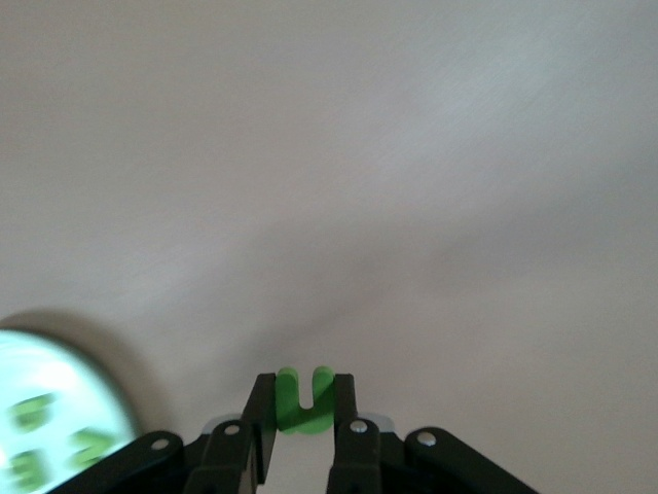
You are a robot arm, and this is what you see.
Judge whether point (258, 251) lies more than 24 inches away from the camera.
No
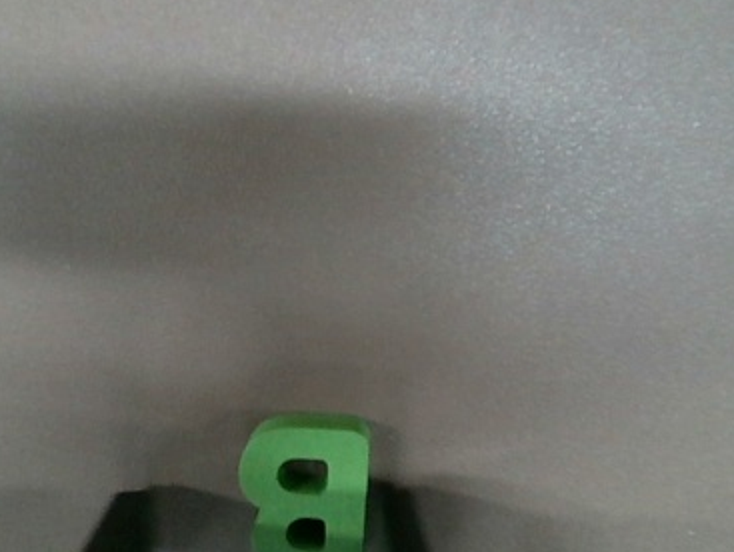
Judge whether point (145, 547) lies more than 10 inches away from the camera.
No
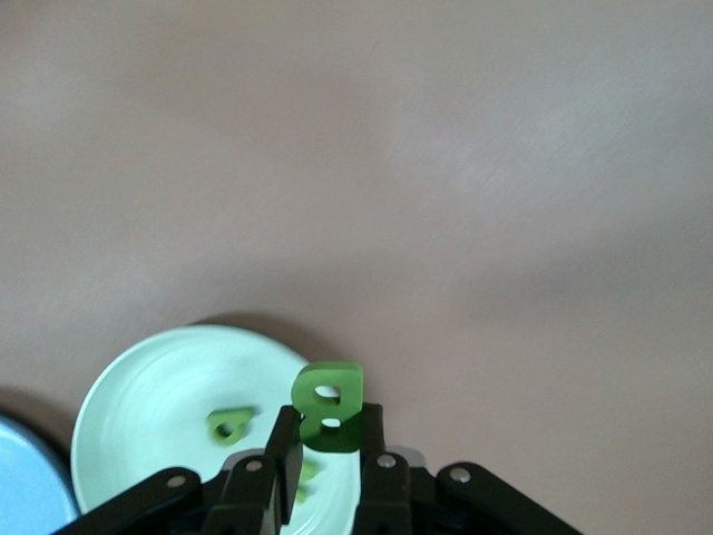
Judge whether point (574, 506) lies more than 17 inches away from the camera.
No
